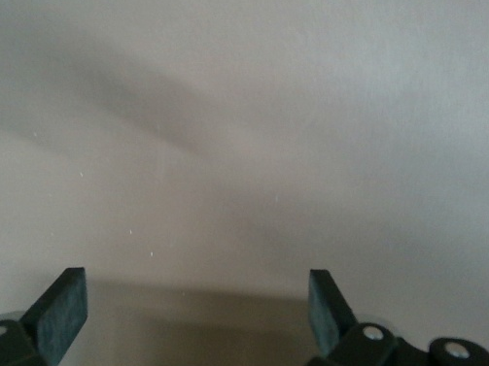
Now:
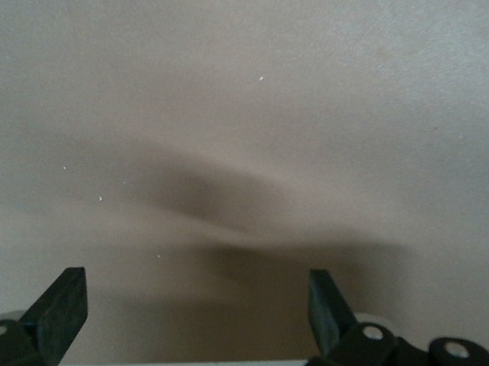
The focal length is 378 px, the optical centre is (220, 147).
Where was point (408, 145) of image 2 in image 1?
[358, 247]
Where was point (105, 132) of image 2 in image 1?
[165, 214]
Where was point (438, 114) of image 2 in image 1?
[379, 232]
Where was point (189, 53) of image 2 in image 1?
[233, 176]
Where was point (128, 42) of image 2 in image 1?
[195, 163]
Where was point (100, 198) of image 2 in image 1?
[152, 253]
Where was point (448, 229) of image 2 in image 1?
[372, 297]
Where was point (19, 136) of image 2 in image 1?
[104, 207]
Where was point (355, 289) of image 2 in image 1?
[308, 326]
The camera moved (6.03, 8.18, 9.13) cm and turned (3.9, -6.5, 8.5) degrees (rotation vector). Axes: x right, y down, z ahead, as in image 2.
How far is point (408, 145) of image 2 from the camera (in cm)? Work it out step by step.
Same point in image 1: (358, 247)
Lens distortion: small
Without the rotation = (358, 247) rotated by (-3.9, 6.5, -8.5) degrees = (429, 255)
Shift in y = 255 - 145 = 110 px
Pixels from centre = 255 - 147 = 108 px
Depth = (focal length * move down - pixels from centre * move ahead) / shift = (378 * 8.18 - 108 * 9.13) / 110 = (3092.04 - 986.04) / 110 = 2106 / 110 = 19.1 cm
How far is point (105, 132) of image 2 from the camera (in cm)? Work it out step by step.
Same point in image 1: (165, 214)
Lens distortion: small
Without the rotation = (165, 214) rotated by (-3.9, 6.5, -8.5) degrees = (220, 244)
Shift in x = 220 - 105 = 115 px
Pixels from centre = 220 - 220 = 0 px
Depth = (focal length * move right - pixels from centre * move ahead) / shift = (378 * 6.03 - 0 * 9.13) / 115 = (2279.34 - 0) / 115 = 2279.34 / 115 = 19.8 cm
